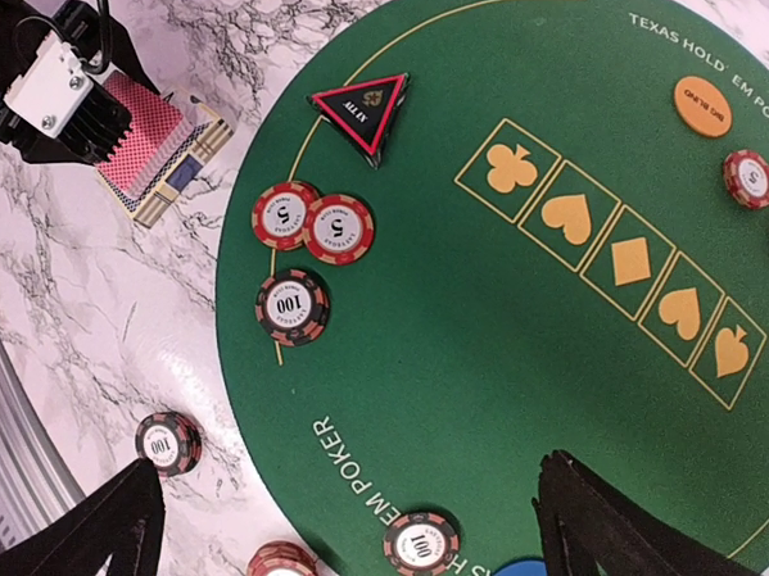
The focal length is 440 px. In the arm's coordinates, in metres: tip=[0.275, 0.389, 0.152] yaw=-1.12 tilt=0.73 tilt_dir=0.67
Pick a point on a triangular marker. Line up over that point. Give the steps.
Triangular marker: at (362, 110)
Spot straight below the gripper: (401, 426)
Gap right in the picture: about -0.014 m
Gap up in the picture: about 0.184 m
Picture right, in the arm's axes = (cos(yaw), sin(yaw)) = (cos(-1.12), sin(-1.12)) = (0.436, -0.900)
Picture up, in the arm's axes = (-sin(yaw), cos(yaw)) = (0.900, 0.436)
Move = gap right * picture right + gap up * picture up = -0.014 * (0.436, -0.900) + 0.184 * (0.900, 0.436) = (0.159, 0.093) m
New position = tip + move = (0.275, 0.389) + (0.159, 0.093) = (0.434, 0.482) m
Distance to move = sqrt(0.159^2 + 0.093^2) = 0.184 m
Lined up to begin with (within 0.02 m)? 0.184 >= 0.02, so no
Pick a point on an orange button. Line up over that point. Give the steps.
Orange button: at (701, 104)
Spot straight below the gripper: (401, 426)
Gap right in the picture: about 0.227 m
Gap up in the picture: about 0.188 m
Picture right, in the arm's axes = (cos(yaw), sin(yaw)) = (cos(-1.12), sin(-1.12)) = (0.436, -0.900)
Picture up, in the arm's axes = (-sin(yaw), cos(yaw)) = (0.900, 0.436)
Move = gap right * picture right + gap up * picture up = 0.227 * (0.436, -0.900) + 0.188 * (0.900, 0.436) = (0.268, -0.122) m
New position = tip + move = (0.275, 0.389) + (0.268, -0.122) = (0.543, 0.267) m
Distance to move = sqrt(0.268^2 + (-0.122)^2) = 0.294 m
Lined up to begin with (within 0.02 m)? 0.294 >= 0.02, so no
